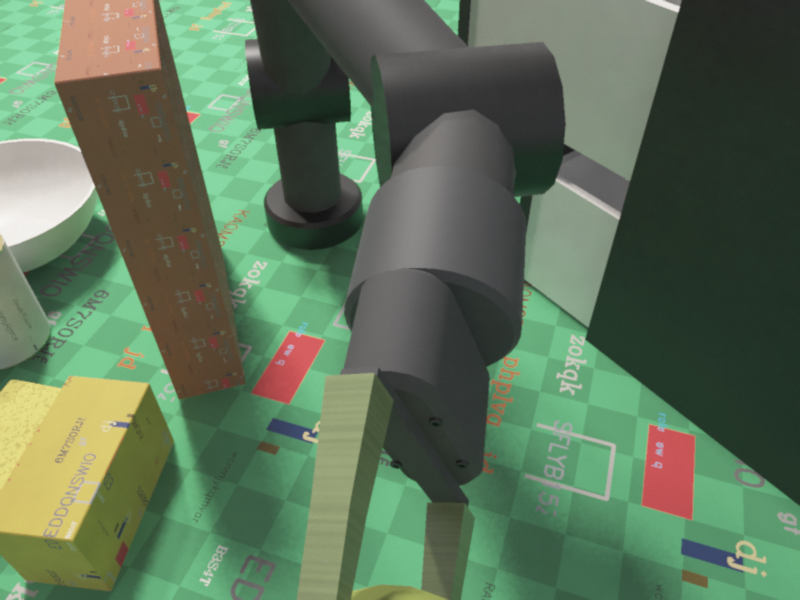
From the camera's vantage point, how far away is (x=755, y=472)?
0.507m

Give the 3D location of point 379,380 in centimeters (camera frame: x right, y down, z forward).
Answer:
(-0.6, 2.4, 20.1)

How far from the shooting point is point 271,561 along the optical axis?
46.0cm

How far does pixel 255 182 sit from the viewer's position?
0.781 metres

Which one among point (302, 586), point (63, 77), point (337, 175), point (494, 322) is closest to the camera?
point (302, 586)

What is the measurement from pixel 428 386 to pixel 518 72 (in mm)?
179

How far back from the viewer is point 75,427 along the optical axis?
0.450 metres

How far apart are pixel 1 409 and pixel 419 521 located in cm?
33.3

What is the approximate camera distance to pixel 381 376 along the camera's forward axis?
0.679ft

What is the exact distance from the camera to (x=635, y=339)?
1.806 feet

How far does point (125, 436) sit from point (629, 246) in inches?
15.30

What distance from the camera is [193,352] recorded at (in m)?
0.526

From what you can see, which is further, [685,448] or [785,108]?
[685,448]

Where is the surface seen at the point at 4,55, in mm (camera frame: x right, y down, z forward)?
(-606, -375, 1023)

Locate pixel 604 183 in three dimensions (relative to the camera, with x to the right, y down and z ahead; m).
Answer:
(0.196, -0.112, 0.642)

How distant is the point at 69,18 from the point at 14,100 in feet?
1.992

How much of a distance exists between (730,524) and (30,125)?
91.0 cm

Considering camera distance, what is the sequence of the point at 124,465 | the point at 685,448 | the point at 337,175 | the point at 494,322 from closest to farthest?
the point at 494,322, the point at 124,465, the point at 685,448, the point at 337,175

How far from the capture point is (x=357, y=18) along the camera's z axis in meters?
0.361

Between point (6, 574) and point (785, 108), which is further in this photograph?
point (6, 574)

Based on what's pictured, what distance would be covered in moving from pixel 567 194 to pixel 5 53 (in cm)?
93.1

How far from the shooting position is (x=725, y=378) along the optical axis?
0.492 metres
